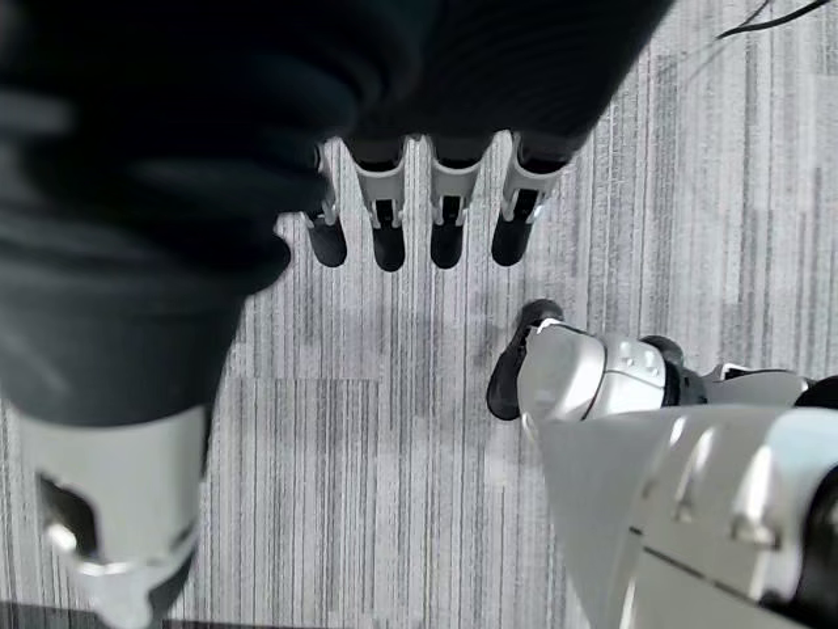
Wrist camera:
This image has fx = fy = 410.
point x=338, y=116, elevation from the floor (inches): 21
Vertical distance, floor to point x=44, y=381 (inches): 21
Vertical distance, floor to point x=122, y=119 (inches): 21
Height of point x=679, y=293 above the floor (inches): 0
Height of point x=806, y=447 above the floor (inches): 18
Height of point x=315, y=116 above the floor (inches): 21
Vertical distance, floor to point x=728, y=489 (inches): 17
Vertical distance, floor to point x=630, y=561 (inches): 16
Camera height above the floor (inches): 23
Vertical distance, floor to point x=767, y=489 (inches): 18
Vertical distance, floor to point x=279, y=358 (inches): 0
